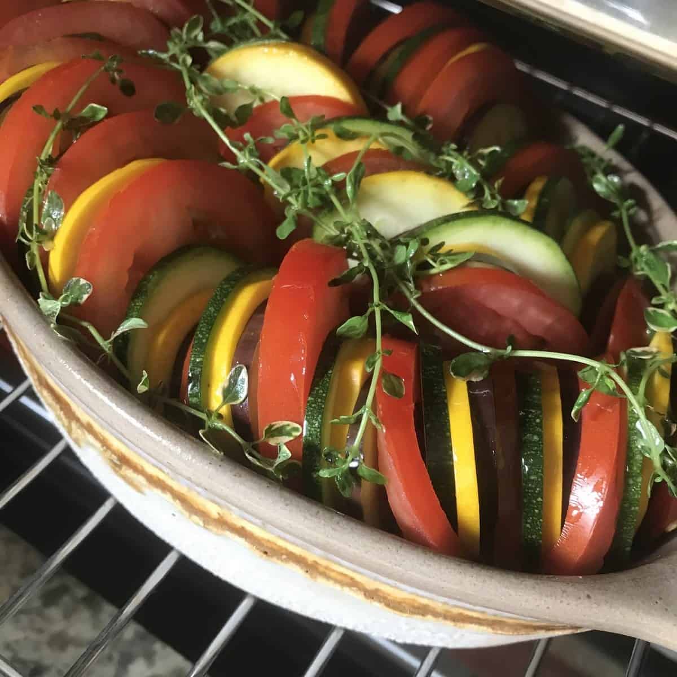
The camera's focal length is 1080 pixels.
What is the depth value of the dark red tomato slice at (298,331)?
26.3 centimetres
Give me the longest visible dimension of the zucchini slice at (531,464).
4.9 centimetres
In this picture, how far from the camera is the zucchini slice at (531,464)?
26.9 centimetres
